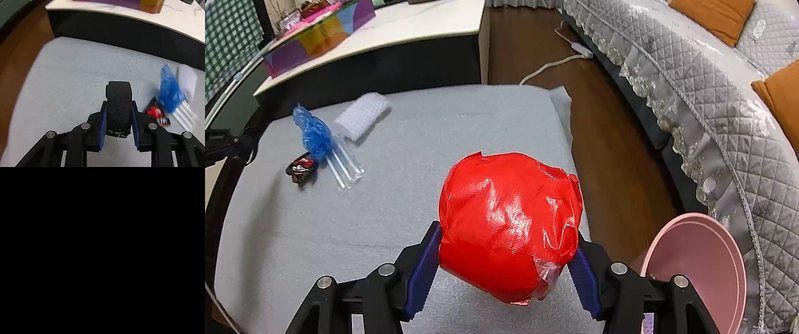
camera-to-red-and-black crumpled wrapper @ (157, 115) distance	192 mm.
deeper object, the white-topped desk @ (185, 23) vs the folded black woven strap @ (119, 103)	The white-topped desk.
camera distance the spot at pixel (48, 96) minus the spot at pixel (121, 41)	-56 mm.
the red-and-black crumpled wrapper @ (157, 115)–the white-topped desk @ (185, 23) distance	244 mm.
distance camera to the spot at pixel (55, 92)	235 mm.
